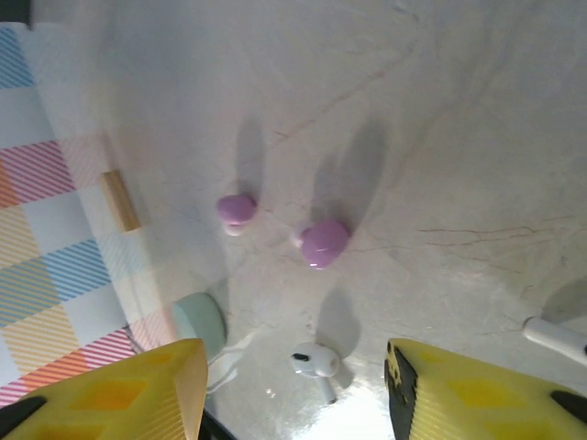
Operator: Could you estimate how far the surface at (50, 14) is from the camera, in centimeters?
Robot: ~34 cm.
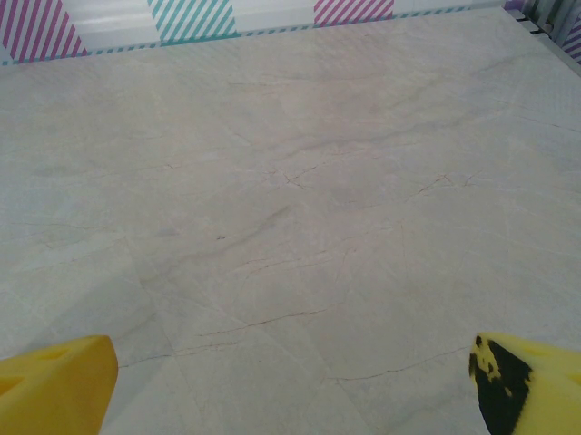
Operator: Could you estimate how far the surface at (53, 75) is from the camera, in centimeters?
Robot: ~36 cm.
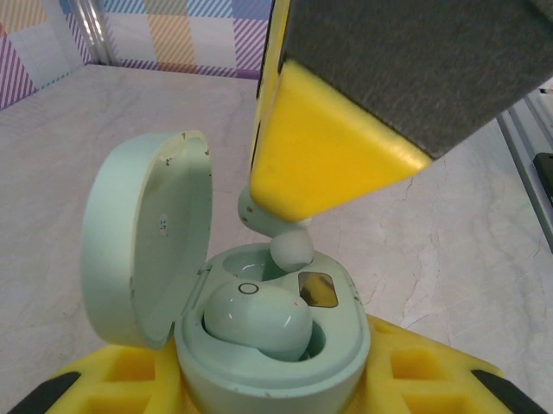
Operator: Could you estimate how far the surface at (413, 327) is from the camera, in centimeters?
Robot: ~24 cm.
